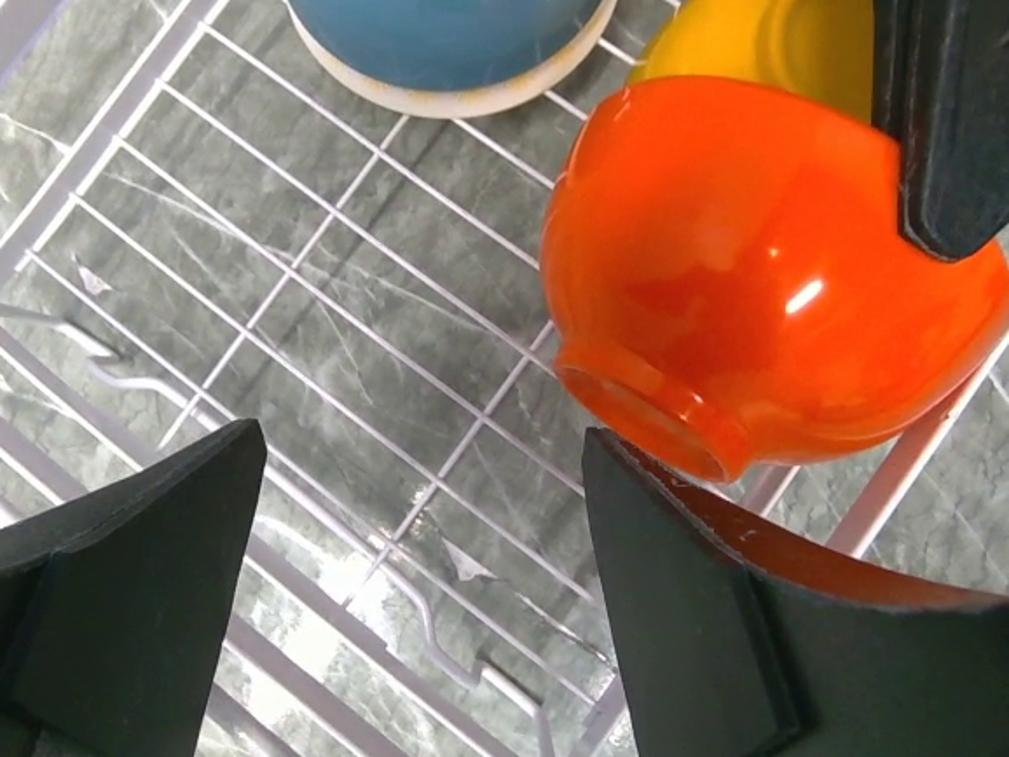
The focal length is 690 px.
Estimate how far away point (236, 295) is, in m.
0.285
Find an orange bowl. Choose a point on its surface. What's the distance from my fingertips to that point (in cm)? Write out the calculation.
Where the fingertips would meet: at (420, 439), depth ≈ 14.9 cm
Orange bowl: at (748, 311), depth ≈ 13.5 cm
Ahead = object depth - fingertip depth = 13.5 - 14.9 = -1.4 cm
Right of the fingertips ≈ 6.5 cm
Down from the fingertips ≈ -2.7 cm
Straight-line distance = √(ahead² + right² + down²) = √((-1.4)² + 6.5² + (-2.7)²) = 7.2 cm
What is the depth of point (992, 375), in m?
0.263
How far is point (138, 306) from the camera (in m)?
0.288
